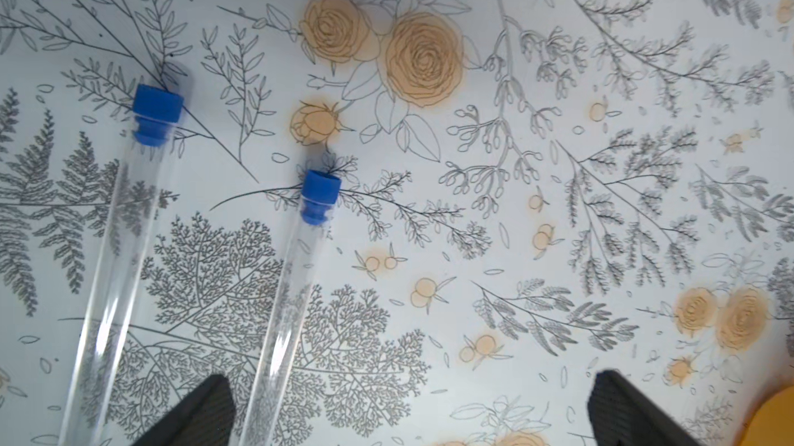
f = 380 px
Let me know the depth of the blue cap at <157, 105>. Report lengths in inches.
5.5 inches
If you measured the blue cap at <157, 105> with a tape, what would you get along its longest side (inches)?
0.8 inches
